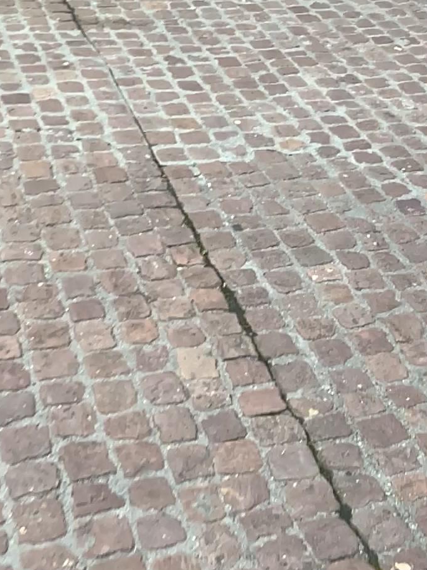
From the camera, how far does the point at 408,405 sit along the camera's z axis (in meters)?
2.21

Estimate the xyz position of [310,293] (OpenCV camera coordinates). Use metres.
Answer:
(0.25, 0.02, 2.57)

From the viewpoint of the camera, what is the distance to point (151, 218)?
9.31ft

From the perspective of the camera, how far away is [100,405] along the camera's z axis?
7.11 feet

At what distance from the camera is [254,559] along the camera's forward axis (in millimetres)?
1835

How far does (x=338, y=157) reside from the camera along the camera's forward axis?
126 inches

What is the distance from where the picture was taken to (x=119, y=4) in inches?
170

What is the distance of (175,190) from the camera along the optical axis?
2.98 metres

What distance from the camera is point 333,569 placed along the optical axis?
1822 mm

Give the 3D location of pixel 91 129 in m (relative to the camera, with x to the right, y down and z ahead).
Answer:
(-0.40, -0.51, 3.27)

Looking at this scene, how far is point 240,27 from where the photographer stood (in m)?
4.15

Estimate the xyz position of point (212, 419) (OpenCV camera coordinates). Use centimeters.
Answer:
(0, 29, 215)
